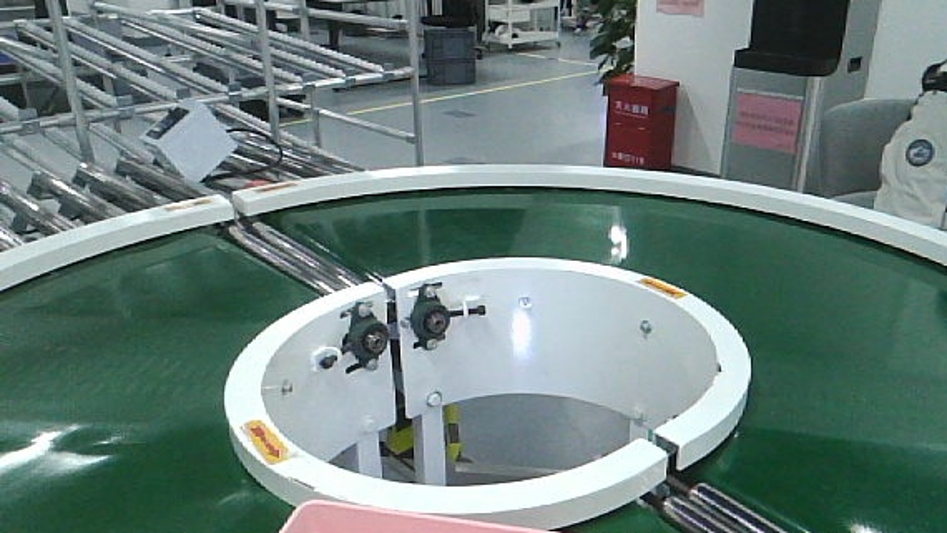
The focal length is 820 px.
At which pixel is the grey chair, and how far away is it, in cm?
(854, 133), 222.9 cm
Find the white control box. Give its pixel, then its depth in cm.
(190, 135), 192.2 cm
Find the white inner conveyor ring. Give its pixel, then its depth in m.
(524, 387), 1.356 m
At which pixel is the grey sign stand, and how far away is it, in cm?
(775, 115), 331.4 cm
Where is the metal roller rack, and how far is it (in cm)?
(268, 42), 235.0 cm
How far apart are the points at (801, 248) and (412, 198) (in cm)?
79.2
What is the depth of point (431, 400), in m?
1.31
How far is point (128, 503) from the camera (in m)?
0.83
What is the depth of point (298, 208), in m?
1.62
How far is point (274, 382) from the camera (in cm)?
101.1
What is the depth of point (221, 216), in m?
1.55
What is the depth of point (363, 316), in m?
1.15
